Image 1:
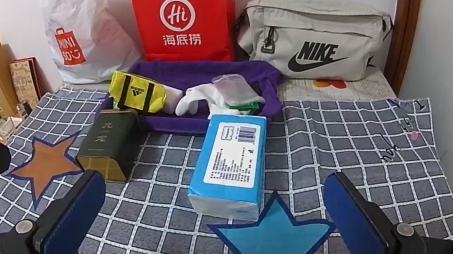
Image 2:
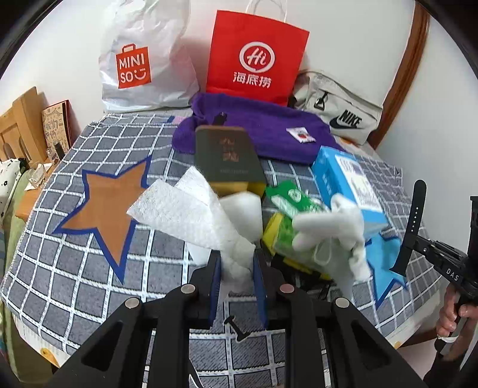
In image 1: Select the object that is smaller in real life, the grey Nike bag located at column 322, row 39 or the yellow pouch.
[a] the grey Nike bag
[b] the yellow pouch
b
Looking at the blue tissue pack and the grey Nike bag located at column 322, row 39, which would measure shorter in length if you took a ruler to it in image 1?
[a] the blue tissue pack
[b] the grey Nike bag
a
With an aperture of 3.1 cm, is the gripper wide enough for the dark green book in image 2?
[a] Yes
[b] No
b
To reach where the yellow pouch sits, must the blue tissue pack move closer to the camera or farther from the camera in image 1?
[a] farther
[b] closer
a
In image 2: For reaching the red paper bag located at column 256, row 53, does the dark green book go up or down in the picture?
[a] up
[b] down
a
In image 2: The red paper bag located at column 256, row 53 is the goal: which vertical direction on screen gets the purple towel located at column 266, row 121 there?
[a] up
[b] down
a
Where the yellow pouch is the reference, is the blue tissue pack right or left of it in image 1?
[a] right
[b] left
a
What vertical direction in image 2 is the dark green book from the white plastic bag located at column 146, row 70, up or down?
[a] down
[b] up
a
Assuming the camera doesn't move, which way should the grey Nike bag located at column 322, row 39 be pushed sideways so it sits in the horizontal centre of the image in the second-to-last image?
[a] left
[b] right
a
